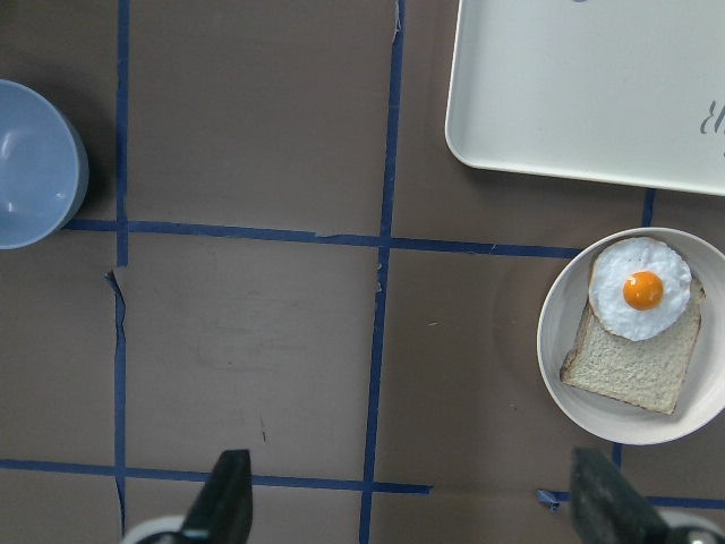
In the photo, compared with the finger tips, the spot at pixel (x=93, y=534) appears lower.
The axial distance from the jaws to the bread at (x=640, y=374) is 12 in.
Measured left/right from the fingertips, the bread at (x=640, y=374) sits 9 in to the right.
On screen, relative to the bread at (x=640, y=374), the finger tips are lower.
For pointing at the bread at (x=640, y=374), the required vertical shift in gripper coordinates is down.
